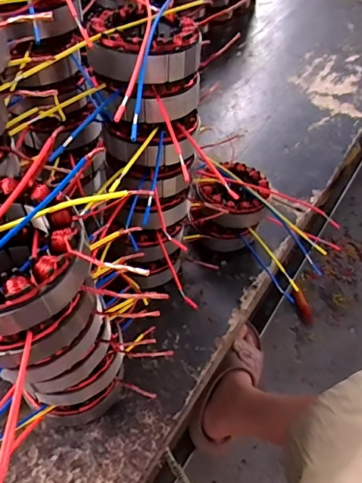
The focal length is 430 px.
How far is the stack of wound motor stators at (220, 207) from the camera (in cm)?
52.7
